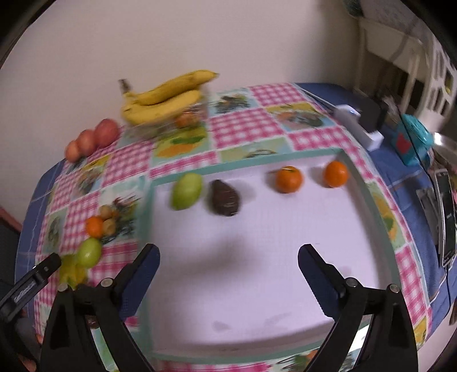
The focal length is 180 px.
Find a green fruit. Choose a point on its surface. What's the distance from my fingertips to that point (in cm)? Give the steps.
Where the fingertips would meet: at (229, 244), depth: about 12.9 cm
Green fruit: at (186, 191), depth: about 21.0 cm
Ahead = object depth - fingertip depth = 21.0 - 12.9 = 8.1 cm
Right of the fingertips: about -5.1 cm
Down from the fingertips: about -4.3 cm
Total distance = sqrt(ahead^2 + right^2 + down^2) = sqrt(8.1^2 + (-5.1)^2 + (-4.3)^2) = 10.5 cm
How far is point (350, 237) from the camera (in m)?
0.17
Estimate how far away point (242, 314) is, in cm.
15.4
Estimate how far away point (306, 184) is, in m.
0.22
